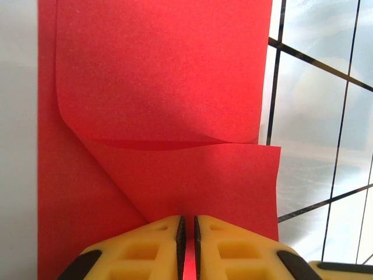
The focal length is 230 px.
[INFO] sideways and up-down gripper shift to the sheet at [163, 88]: left 0.9 centimeters, up 5.3 centimeters
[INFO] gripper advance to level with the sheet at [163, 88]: 1.3 centimeters
